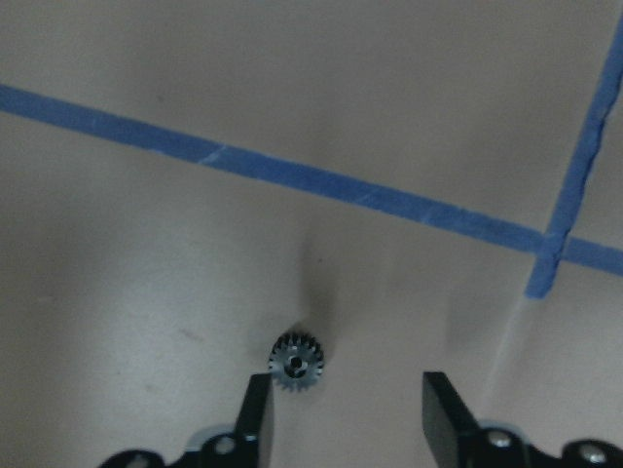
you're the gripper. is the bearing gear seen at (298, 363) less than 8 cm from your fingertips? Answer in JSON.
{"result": true}
